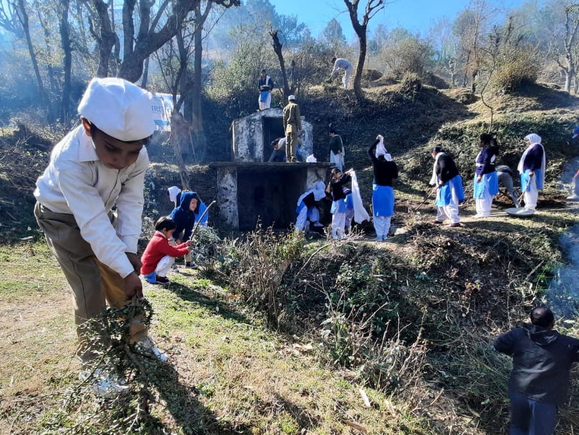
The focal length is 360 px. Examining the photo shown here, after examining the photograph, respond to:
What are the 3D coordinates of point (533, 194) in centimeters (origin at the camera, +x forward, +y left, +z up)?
(792, -526, 47)

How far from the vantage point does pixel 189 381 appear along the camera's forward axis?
2.95 m

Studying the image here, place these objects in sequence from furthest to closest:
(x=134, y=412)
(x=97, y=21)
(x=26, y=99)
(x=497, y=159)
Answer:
(x=26, y=99) → (x=97, y=21) → (x=497, y=159) → (x=134, y=412)

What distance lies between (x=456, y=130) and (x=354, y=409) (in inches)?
465

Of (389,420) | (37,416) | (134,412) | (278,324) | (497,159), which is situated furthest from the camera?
(497,159)

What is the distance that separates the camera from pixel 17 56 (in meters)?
25.1

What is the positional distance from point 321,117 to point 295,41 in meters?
16.9

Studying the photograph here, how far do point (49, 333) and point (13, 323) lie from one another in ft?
1.77

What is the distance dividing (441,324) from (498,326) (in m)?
0.94

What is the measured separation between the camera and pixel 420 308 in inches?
228

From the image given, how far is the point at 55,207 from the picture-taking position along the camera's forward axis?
93.6 inches

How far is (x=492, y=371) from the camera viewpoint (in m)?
4.83

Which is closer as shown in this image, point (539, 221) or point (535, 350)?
point (535, 350)

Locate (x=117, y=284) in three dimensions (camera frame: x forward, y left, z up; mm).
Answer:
(2531, 1219, -484)

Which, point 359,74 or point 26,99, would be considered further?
point 26,99

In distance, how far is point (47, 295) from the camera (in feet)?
15.6

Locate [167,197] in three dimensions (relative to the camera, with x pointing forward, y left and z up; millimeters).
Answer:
(11134, 3708, 566)

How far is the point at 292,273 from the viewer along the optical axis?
6152 mm

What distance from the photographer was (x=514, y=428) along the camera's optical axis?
376cm

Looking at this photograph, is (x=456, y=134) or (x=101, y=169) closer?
(x=101, y=169)

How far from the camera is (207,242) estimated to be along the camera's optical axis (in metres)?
6.75

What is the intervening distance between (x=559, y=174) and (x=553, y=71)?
2206 centimetres

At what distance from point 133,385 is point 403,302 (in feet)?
15.8
